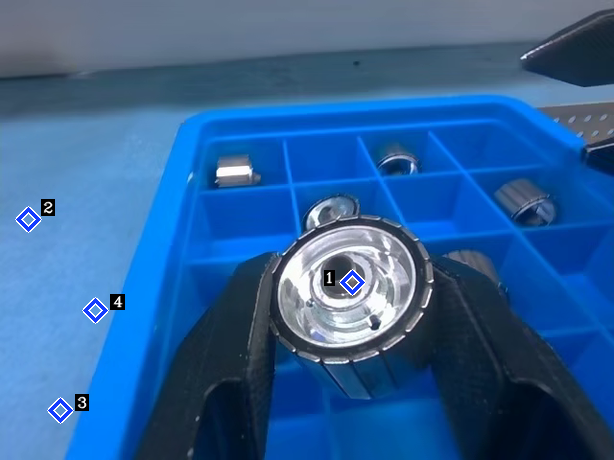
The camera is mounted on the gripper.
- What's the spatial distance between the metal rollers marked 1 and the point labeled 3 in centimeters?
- 14.8 cm
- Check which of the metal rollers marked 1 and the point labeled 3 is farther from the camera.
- The point labeled 3
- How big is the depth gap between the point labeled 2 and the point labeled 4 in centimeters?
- 6.7 cm
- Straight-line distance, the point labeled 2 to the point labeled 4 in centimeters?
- 12.1 cm
